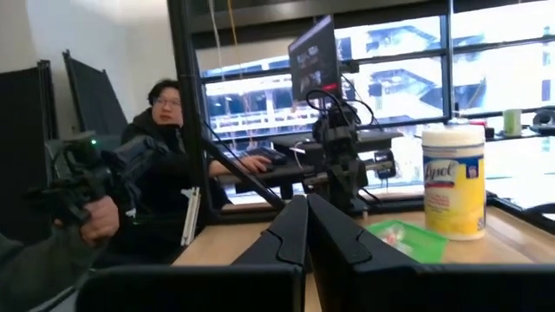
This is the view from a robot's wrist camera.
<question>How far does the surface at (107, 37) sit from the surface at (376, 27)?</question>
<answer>Roughly 312.7 cm in a straight line.</answer>
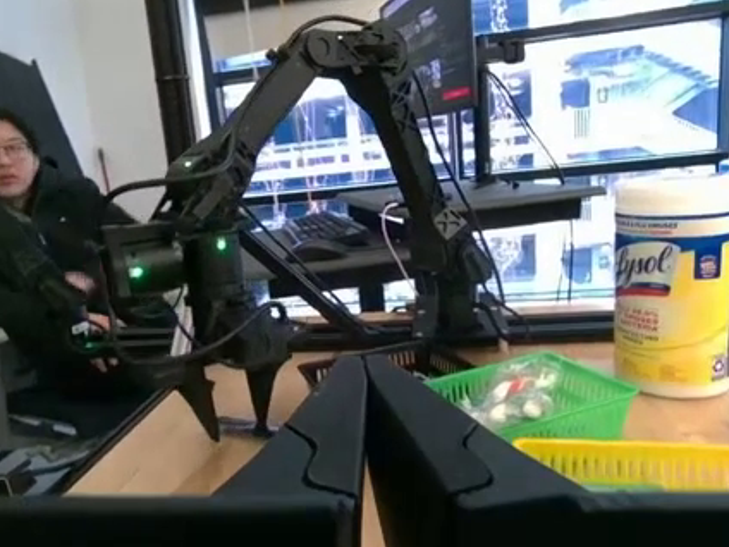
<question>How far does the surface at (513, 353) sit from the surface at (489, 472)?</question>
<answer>Roughly 69.1 cm in a straight line.</answer>
